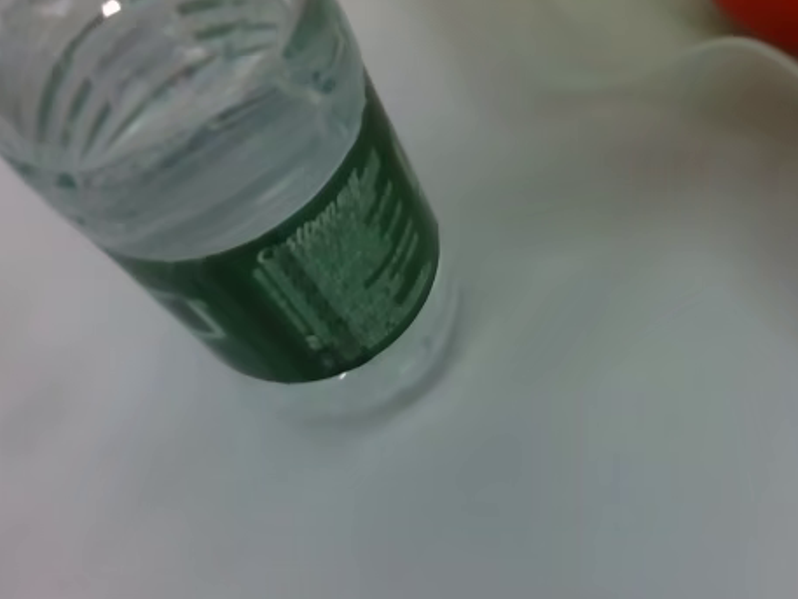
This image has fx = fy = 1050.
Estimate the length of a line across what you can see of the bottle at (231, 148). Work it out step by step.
Real size ≈ 5.9 cm
Edges: (124, 268), (347, 22)
Size in pixels = √((347 - 124)² + (268 - 22)²) = 332 px
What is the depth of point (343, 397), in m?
0.238
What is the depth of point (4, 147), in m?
0.169
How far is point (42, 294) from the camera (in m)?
0.291
